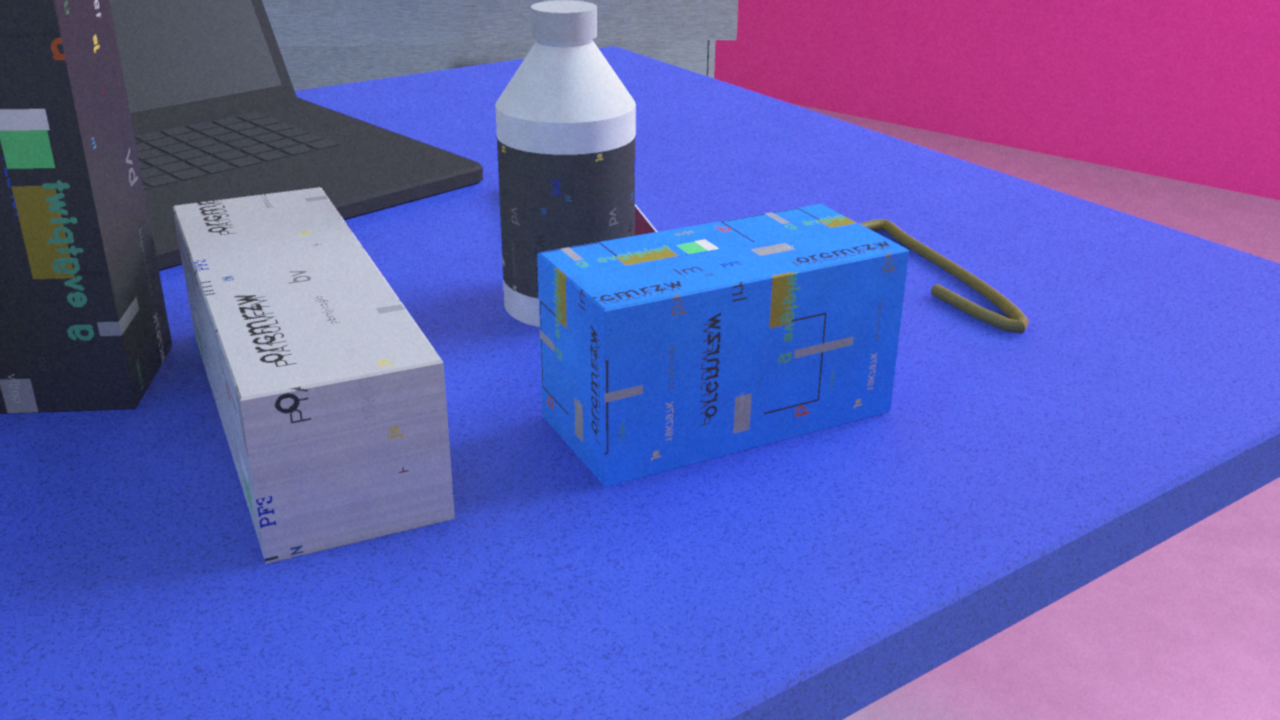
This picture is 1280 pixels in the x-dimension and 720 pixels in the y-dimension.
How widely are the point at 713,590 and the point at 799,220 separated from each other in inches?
6.98

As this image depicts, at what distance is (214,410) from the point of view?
1.677 ft

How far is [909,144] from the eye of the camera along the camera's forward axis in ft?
2.857

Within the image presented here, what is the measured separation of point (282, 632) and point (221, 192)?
0.414m

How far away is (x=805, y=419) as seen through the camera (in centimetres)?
49.3

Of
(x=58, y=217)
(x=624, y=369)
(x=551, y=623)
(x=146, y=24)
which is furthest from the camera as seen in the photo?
(x=146, y=24)

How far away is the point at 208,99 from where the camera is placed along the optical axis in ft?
2.907

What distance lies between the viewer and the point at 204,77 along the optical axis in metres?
0.886

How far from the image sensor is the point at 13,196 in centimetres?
46.5

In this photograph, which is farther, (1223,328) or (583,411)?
(1223,328)

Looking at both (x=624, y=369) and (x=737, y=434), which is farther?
(x=737, y=434)

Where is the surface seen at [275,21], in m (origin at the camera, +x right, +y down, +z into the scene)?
(-0.440, -0.409, 1.457)

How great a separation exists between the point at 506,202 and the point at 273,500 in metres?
0.216

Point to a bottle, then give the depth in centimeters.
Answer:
(561, 150), 54.6 centimeters

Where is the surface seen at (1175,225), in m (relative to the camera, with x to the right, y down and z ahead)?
(1.264, -0.317, 2.848)

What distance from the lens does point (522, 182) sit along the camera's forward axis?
559mm

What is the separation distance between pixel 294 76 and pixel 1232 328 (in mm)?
1403

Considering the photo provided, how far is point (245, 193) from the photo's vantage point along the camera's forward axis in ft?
2.377
